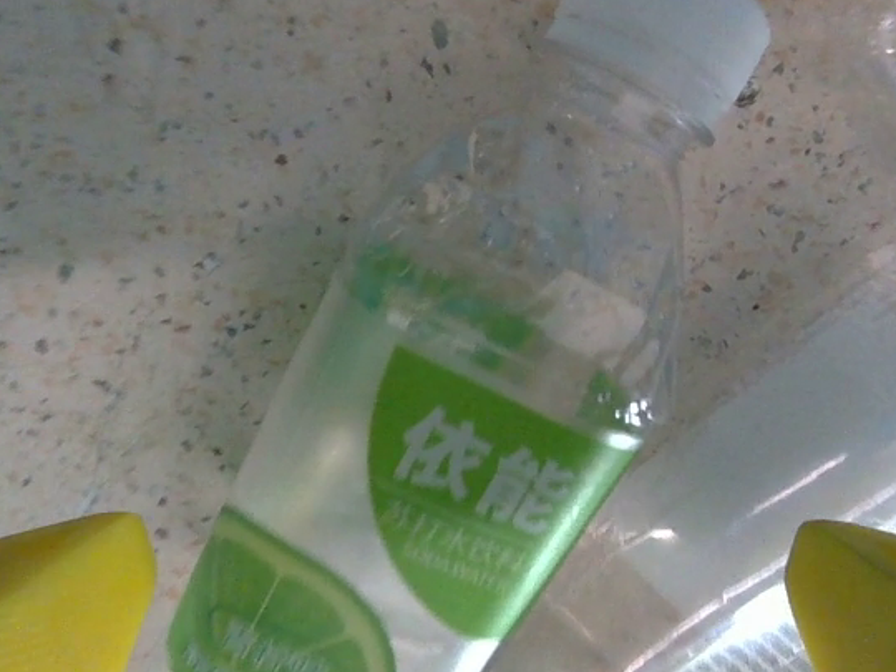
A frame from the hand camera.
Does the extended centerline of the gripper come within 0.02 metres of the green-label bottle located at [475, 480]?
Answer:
Yes
